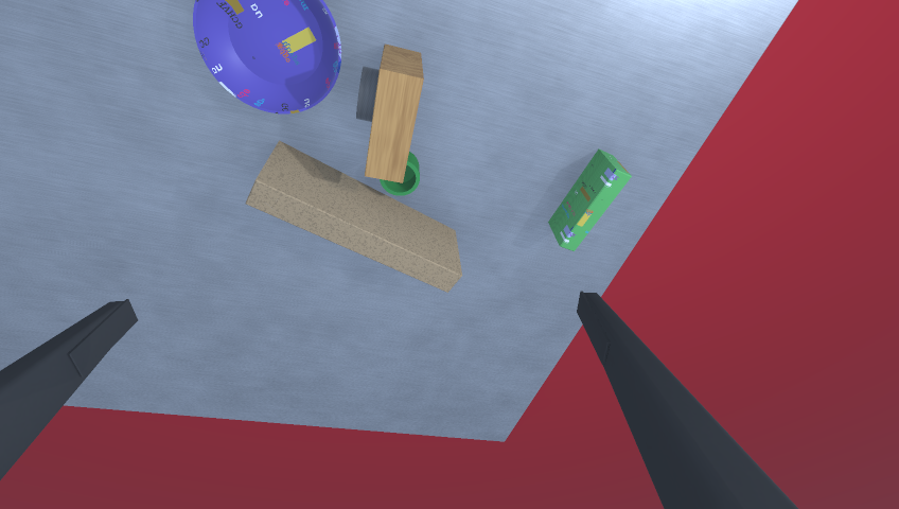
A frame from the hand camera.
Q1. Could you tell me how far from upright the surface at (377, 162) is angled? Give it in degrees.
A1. around 90°

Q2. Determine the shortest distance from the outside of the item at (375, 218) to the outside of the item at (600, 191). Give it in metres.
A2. around 0.095 m

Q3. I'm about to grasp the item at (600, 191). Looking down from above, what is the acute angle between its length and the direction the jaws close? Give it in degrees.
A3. around 65°

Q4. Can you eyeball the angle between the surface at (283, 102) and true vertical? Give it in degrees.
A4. around 35°

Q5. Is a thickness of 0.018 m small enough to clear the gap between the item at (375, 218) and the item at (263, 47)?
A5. yes

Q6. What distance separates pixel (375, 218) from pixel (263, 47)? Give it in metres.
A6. around 0.151 m

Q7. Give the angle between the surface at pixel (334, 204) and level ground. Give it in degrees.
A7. around 90°

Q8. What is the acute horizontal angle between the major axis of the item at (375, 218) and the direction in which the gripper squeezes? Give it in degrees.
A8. around 33°

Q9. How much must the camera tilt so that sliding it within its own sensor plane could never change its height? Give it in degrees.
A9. around 38°

